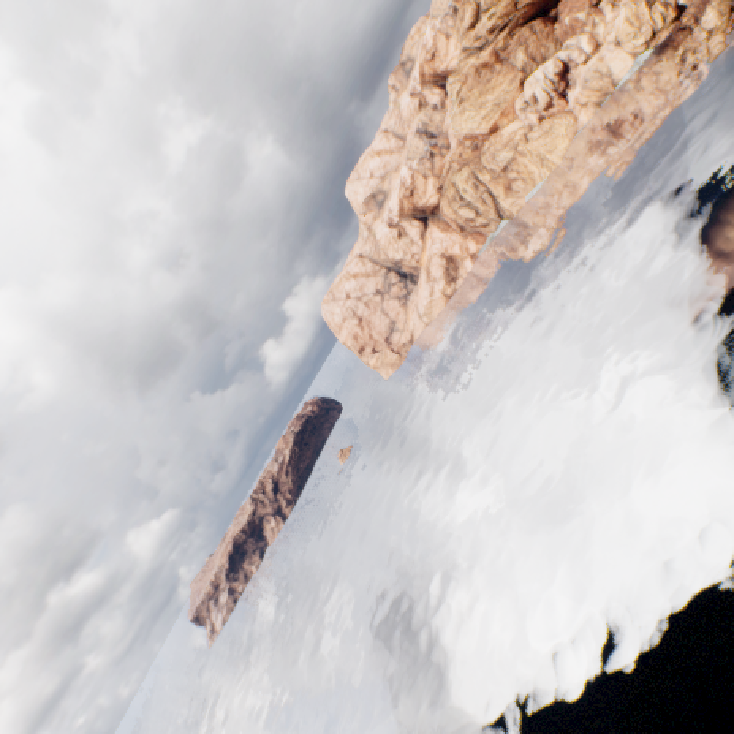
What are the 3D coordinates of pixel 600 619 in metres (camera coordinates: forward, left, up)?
(33.96, -16.02, -17.41)

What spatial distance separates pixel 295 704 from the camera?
72462mm

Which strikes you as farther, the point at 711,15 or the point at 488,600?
the point at 711,15

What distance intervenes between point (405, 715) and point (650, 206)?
204 feet

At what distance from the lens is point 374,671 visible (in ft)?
187

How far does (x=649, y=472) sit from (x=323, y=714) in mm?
52087

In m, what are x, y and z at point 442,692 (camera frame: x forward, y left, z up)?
(43.94, -6.90, -29.78)

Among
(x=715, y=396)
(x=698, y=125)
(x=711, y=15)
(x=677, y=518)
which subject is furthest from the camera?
(x=711, y=15)

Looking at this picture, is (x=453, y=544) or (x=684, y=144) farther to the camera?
(x=684, y=144)

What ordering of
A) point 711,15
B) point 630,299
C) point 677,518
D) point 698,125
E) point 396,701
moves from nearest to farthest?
point 677,518 < point 396,701 < point 630,299 < point 698,125 < point 711,15

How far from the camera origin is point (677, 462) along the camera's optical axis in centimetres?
3631

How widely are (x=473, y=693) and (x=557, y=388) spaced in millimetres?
32554

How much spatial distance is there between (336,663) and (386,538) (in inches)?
760

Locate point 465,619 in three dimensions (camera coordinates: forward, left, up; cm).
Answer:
(4731, -959, -2452)

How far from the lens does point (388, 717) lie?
4893 centimetres

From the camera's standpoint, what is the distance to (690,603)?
2922cm

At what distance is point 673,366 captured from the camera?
4290cm

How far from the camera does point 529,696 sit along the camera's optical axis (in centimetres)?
3520

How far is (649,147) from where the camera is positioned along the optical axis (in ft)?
240

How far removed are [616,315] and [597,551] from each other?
90.3 ft

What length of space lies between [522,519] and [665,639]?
64.7 feet

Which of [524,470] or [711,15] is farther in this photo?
[711,15]

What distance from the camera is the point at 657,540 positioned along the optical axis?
111 feet
